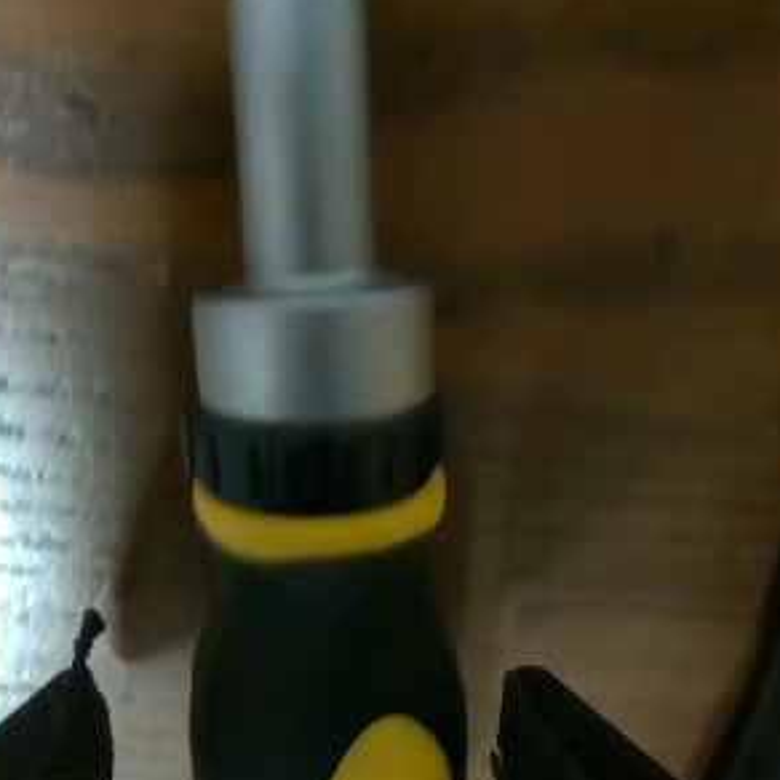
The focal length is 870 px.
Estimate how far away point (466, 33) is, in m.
0.085
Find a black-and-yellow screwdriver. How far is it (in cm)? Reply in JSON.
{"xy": [327, 717], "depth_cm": 7.9}
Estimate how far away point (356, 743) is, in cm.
7.9
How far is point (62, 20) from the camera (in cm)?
8.1
